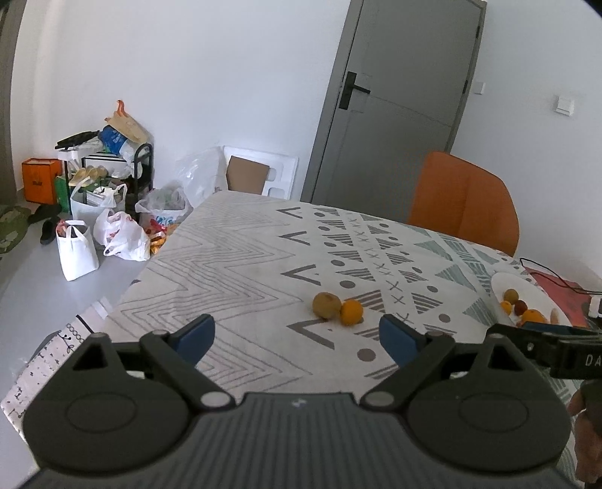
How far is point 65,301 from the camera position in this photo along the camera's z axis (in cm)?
97.0

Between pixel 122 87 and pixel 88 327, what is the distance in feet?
5.43

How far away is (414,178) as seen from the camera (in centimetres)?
170.8

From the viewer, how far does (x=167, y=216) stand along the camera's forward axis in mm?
1427

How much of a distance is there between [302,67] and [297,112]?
0.28 m

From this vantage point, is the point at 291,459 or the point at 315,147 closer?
the point at 291,459

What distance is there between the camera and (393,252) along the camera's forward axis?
422mm

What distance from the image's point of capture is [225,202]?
17.94 inches

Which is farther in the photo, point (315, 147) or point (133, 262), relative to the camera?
point (315, 147)

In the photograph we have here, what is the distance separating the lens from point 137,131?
1378 mm

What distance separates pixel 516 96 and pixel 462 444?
5.493ft

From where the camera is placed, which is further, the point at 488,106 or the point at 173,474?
the point at 488,106

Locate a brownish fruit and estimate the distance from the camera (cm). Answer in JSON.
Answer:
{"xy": [326, 306], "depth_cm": 26.7}

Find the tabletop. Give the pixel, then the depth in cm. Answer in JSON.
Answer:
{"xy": [233, 263], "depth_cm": 31.7}

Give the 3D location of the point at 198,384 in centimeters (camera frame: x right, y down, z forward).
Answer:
(-2.6, 3.4, 6.4)

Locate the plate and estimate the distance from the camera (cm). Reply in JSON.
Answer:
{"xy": [500, 282], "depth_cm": 37.0}

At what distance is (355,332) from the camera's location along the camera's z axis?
0.27 metres

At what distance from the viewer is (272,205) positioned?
1.568ft

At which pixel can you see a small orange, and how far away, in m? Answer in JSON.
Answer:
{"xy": [352, 311], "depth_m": 0.270}

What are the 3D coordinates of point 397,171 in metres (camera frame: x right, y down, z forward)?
(0.640, -0.521, 1.684)

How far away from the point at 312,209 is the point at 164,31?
1.66 m
